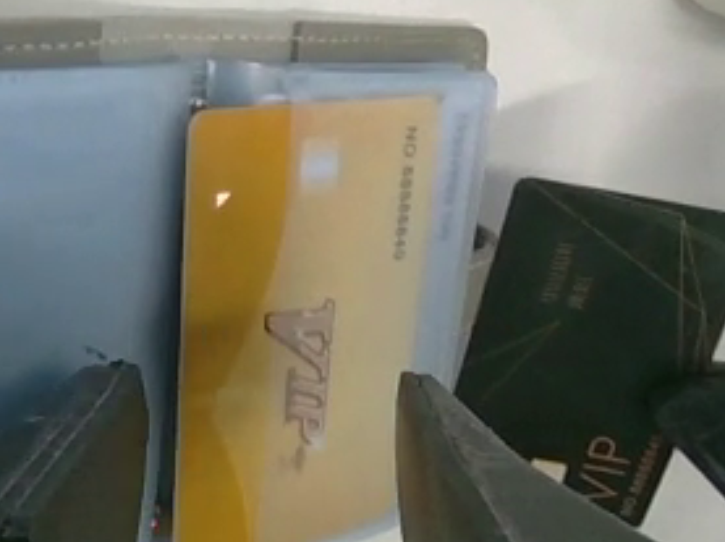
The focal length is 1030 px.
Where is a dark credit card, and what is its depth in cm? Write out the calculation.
Pixel: (608, 299)
Opposite edges: (486, 285), (692, 371)
Size in pixels = √((692 − 486)² + (371 − 285)²) = 223 px
Real size ≈ 5.0 cm
Distance = focal length × real size / size in pixels = 1030 × 5.0 / 223 = 23.1 cm
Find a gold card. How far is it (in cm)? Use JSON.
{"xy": [304, 195], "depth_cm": 16.6}
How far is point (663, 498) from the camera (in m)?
0.381
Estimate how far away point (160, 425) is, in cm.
16.4
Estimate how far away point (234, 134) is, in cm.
15.2
